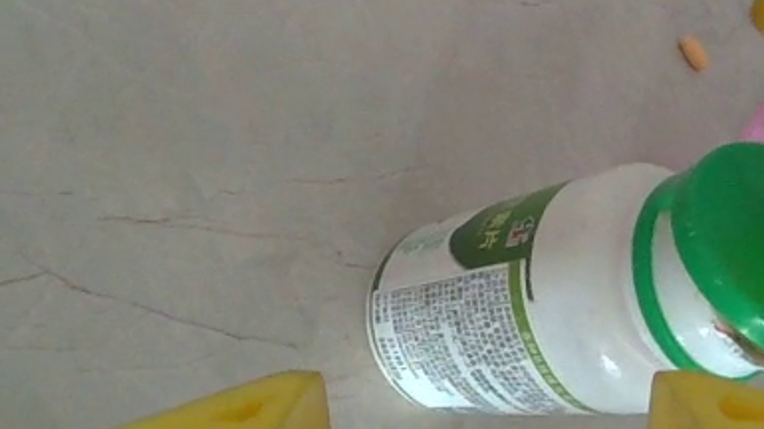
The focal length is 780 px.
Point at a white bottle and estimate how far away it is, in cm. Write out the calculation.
Pixel: (544, 302)
Edges: (567, 184), (632, 411)
Size in the image = √((632 - 567)² + (411 - 184)²) = 236 px
Physical size ≈ 4.4 cm
Distance from the camera = focal length · physical size / size in the image = 780 · 4.4 / 236 = 14.5 cm
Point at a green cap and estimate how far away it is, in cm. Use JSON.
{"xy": [739, 253], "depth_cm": 12.3}
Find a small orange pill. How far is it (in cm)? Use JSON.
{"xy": [695, 54], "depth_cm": 32.5}
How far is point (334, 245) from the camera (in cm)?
20.5
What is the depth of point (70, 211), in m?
0.17
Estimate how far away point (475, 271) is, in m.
0.17
